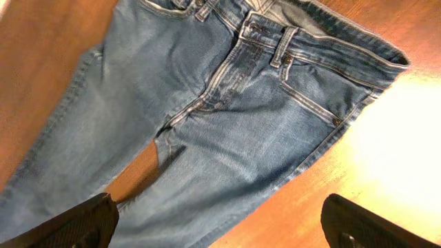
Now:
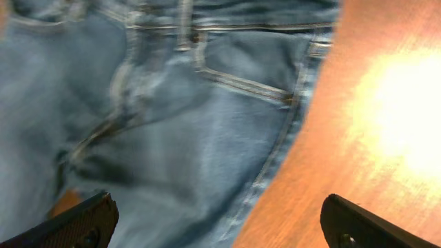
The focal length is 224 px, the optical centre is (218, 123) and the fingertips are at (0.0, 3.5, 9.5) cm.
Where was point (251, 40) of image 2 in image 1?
[325, 76]
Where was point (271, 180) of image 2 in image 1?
[307, 168]
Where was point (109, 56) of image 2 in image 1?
[215, 53]
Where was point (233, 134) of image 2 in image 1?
[292, 133]
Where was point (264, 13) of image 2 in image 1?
[343, 64]
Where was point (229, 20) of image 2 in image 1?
[316, 56]
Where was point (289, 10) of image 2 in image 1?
[362, 71]
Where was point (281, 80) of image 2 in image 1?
[337, 108]
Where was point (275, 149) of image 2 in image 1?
[317, 150]
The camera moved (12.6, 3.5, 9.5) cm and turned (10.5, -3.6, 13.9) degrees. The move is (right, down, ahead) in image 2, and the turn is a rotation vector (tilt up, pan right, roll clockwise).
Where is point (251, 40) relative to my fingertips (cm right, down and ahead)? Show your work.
Same point in image 1: (325, 76)
Lens distortion: small
Corrected for the turn = (325, 76) rotated by (-10.5, 3.6, -13.9) degrees = (329, 91)
Shift in x = 329 - 251 = 78 px
Pixels from centre = 329 - 218 = 111 px
Depth = (focal length · move right - pixels from centre · move ahead) / shift = (224 · 12.6 - 111 · 9.5) / 78 = (2822.4 - 1054.5) / 78 = 1767.9 / 78 = 22.7 cm
Right of the camera = (x - centre x) · depth / focal length = (251 - 218) · 22.7 / 224 = 3.3 cm
Down from the camera = (y - centre y) · depth / focal length = (40 - 123) · 22.7 / 224 = -8.4 cm
Offset = (right, down, depth) - fingertips = (3.3, -8.4, 22.7) - (0.0, 3.5, 9.5) = (3.3, -11.9, 13.2) cm
Would the fingertips close on that exact spot? no
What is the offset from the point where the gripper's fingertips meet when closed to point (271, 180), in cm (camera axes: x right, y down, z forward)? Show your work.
Same point in image 1: (307, 168)
Lens distortion: small
Corrected for the turn = (307, 168) rotated by (-10.5, 3.6, -13.9) degrees = (342, 188)
Shift in x = 342 - 271 = 71 px
Pixels from centre = 342 - 218 = 124 px
Depth = (focal length · move right - pixels from centre · move ahead) / shift = (224 · 12.6 - 124 · 9.5) / 71 = (2822.4 - 1178) / 71 = 1644.4 / 71 = 23.2 cm
Right of the camera = (x - centre x) · depth / focal length = (271 - 218) · 23.2 / 224 = 5.5 cm
Down from the camera = (y - centre y) · depth / focal length = (180 - 123) · 23.2 / 224 = 5.9 cm
Offset = (right, down, depth) - fingertips = (5.5, 5.9, 23.2) - (0.0, 3.5, 9.5) = (5.5, 2.4, 13.7) cm
Would the fingertips close on that exact spot? no
